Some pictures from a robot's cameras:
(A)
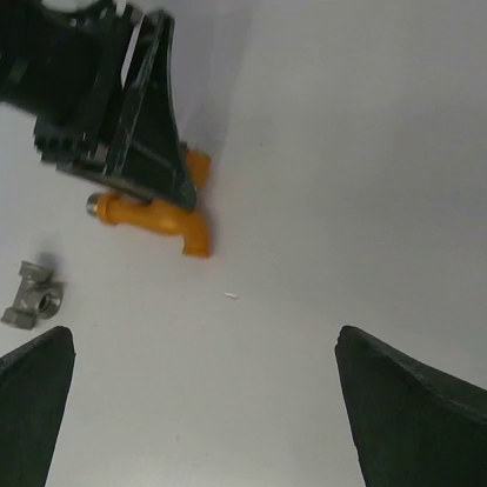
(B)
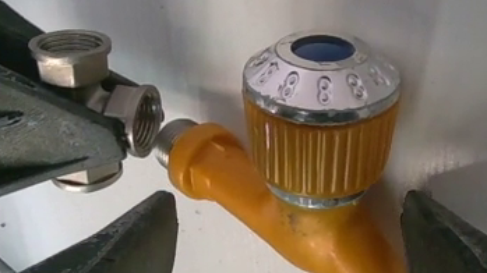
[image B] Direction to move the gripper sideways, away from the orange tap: left.
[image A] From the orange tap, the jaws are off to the right as seen in the photo.
